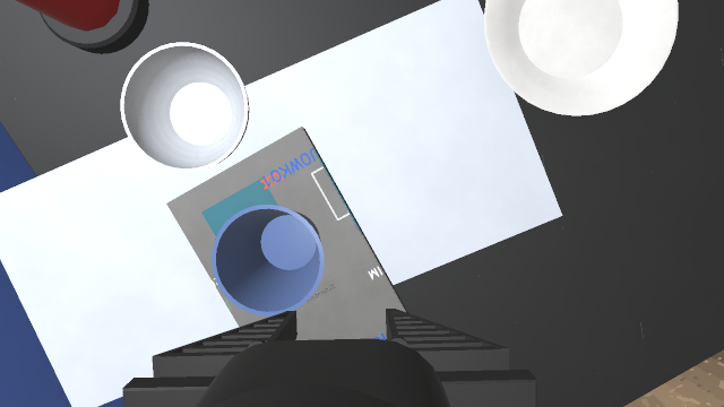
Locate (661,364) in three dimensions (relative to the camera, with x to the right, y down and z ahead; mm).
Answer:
(285, 154, 392)

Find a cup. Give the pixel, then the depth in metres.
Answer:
(268, 259), 0.363 metres

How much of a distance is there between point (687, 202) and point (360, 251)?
1.005ft

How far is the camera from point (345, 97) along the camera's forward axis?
14.85 inches

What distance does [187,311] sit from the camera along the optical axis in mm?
393

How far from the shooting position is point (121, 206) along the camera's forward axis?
0.387m

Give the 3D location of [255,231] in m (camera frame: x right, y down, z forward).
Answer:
(-0.089, 0.023, 0.342)

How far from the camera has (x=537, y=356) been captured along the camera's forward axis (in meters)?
0.392

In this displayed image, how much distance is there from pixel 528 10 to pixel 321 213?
258mm

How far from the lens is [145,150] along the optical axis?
1.138ft

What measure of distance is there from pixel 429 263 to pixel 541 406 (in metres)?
0.177

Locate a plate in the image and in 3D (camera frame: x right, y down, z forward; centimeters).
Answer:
(579, 50), at (19.5, -13.7, 36.8)

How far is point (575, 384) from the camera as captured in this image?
0.394 meters

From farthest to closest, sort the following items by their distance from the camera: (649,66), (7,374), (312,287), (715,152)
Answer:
(7,374), (715,152), (649,66), (312,287)

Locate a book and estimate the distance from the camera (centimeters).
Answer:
(316, 196), 36.3 centimeters

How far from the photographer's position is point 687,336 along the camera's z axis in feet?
1.277

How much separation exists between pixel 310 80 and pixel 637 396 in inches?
16.98

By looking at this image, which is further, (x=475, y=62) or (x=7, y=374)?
(x=7, y=374)

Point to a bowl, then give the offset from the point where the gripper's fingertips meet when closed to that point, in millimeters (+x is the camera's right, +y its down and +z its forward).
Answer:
(184, 106), offset (-154, -133, 222)

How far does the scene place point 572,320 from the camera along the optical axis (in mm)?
390

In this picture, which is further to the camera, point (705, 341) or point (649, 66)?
point (705, 341)
